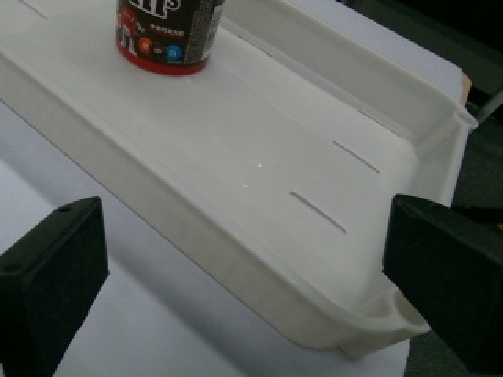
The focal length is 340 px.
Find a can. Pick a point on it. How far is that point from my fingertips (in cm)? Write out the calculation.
Where the fingertips would meet: at (243, 208), depth ≈ 11.2 cm
Can: at (167, 36), depth ≈ 20.3 cm
Ahead = object depth − fingertip depth = 20.3 − 11.2 = 9.1 cm
Right of the fingertips ≈ -3.8 cm
Down from the fingertips ≈ -9.7 cm
Total distance = √(ahead² + right² + down²) = √(9.1² + (-3.8)² + (-9.7)²) = 13.8 cm
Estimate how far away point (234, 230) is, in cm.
11.8
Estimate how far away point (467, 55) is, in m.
1.227
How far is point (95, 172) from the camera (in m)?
0.157
